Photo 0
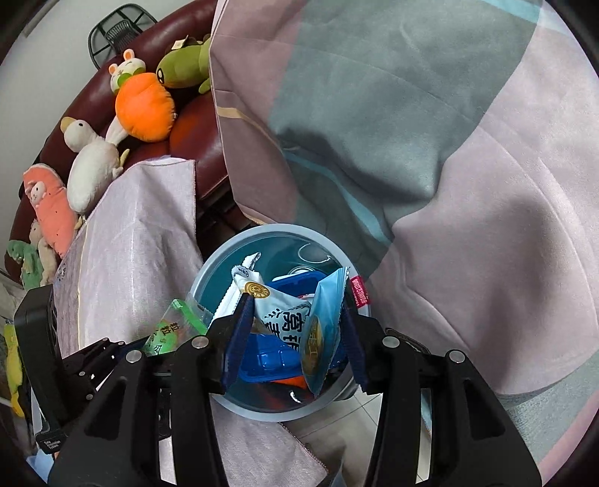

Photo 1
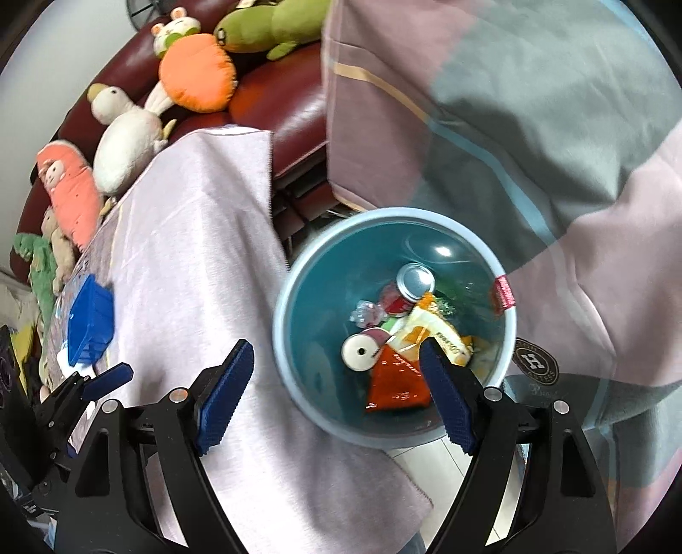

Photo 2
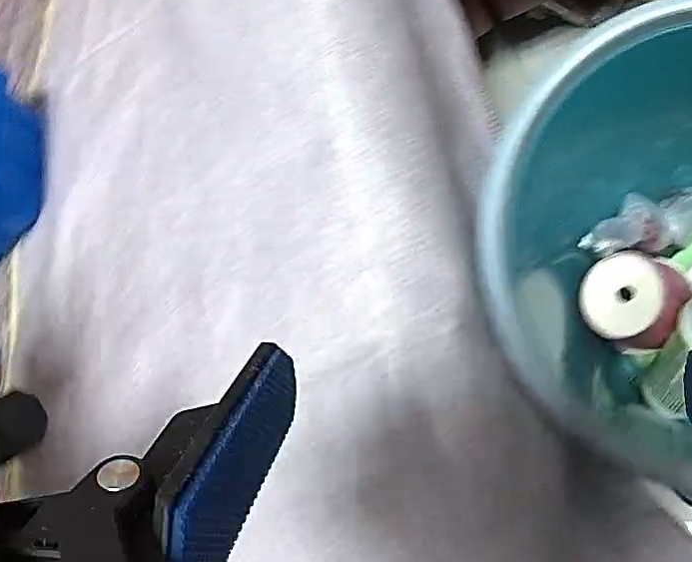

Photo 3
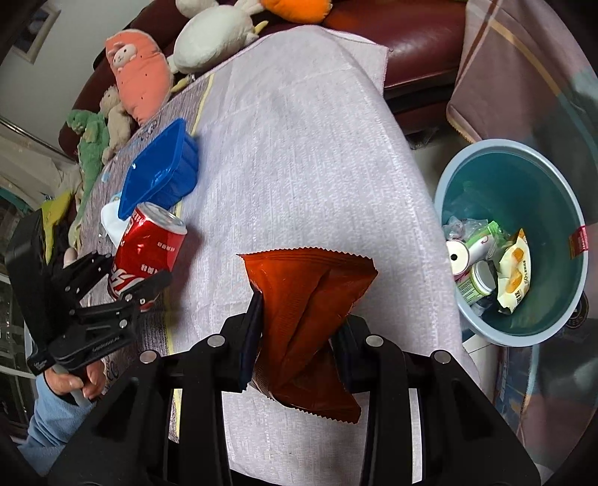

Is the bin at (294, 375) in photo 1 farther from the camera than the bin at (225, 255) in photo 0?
No.
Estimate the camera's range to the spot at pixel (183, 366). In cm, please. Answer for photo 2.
About 26.4cm.
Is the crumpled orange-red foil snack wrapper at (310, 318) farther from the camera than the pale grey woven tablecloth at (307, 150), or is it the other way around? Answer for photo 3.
The pale grey woven tablecloth.
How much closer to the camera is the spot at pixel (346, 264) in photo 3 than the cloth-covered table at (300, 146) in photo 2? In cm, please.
16.3cm.
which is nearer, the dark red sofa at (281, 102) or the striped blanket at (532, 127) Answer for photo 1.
The striped blanket.
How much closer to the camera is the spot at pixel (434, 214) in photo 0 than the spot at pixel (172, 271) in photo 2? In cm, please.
18.0cm.
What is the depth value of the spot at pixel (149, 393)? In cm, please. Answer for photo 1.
About 21.8cm.
